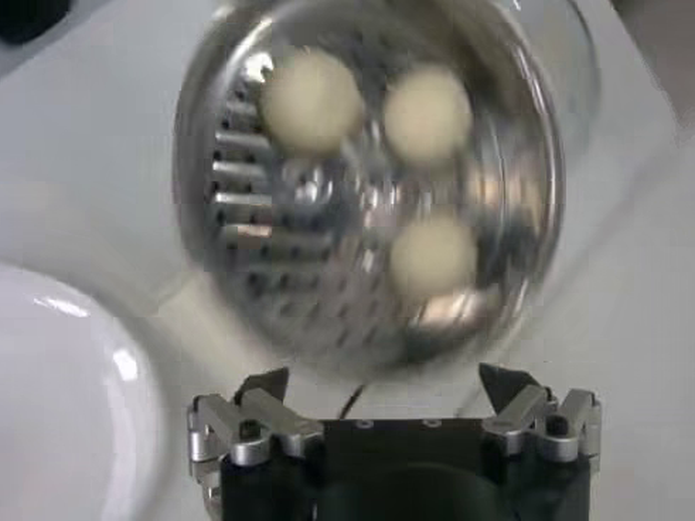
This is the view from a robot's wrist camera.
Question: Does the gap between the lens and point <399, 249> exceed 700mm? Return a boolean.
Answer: False

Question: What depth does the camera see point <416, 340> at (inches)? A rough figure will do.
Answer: 15in

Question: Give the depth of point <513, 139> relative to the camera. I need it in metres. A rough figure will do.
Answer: 0.41m

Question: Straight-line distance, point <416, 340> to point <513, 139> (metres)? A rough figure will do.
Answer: 0.20m

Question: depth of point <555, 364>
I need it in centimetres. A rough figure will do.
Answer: 63cm

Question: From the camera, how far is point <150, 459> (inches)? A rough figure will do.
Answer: 18in

